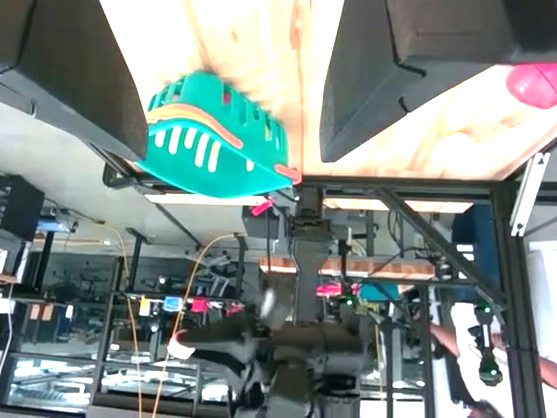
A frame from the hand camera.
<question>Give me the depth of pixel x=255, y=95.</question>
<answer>approx. 52 centimeters</answer>
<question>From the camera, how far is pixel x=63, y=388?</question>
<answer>approx. 448 centimeters</answer>
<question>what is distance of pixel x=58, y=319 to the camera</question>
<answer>approx. 463 centimeters</answer>
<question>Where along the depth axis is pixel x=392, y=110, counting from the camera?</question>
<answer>approx. 7 centimeters</answer>
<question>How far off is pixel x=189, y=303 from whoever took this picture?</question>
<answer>approx. 445 centimeters</answer>
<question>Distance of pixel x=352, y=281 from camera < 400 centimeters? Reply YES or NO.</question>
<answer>YES</answer>
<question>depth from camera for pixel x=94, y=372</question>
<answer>approx. 453 centimeters</answer>
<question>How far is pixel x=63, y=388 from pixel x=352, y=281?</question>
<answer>approx. 443 centimeters</answer>
